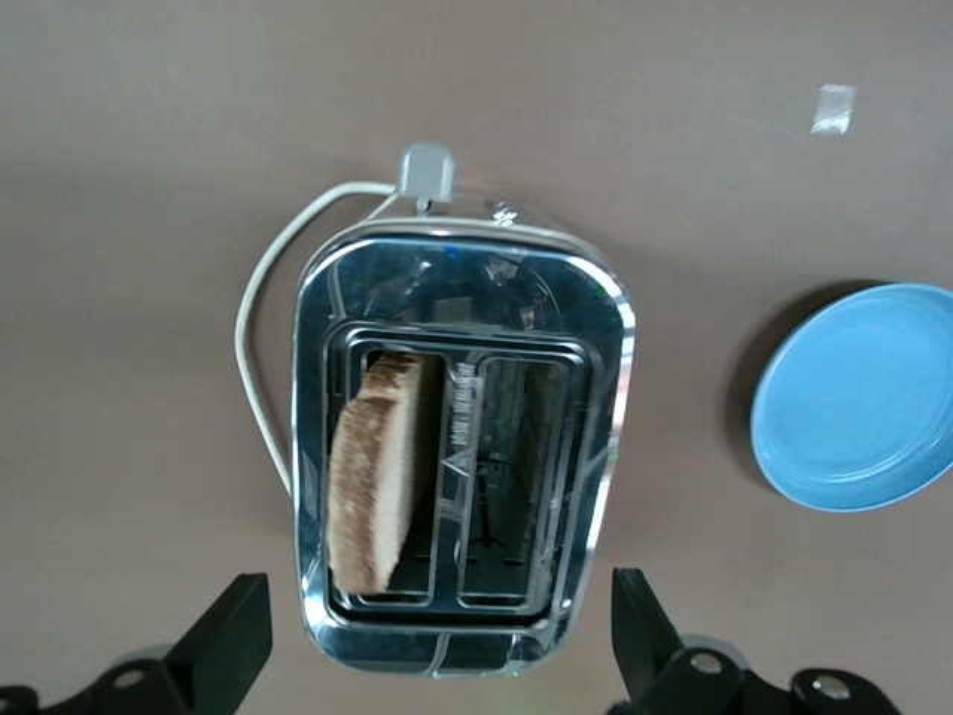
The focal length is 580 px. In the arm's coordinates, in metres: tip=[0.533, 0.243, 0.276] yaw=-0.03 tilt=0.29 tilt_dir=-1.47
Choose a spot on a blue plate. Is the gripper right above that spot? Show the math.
Blue plate: pixel (852, 413)
Where the gripper would land: (448, 416)
Gap right in the image ~ 0.328 m
Gap up in the image ~ -0.100 m
Image right, in the arm's axes = (cos(yaw), sin(yaw)) = (cos(-0.03), sin(-0.03)) = (1.000, -0.030)
Image up, in the arm's axes = (-sin(yaw), cos(yaw)) = (0.030, 1.000)
Move = gap right * image right + gap up * image up = 0.328 * (1.000, -0.030) + (-0.100) * (0.030, 1.000) = (0.325, -0.110) m
New position = tip + move = (0.533, 0.243) + (0.325, -0.110) = (0.858, 0.133) m
Length of the move = sqrt(0.325**2 + (-0.110)**2) = 0.343 m
Lined up (within 0.02 m)? 0.343 >= 0.02, so no
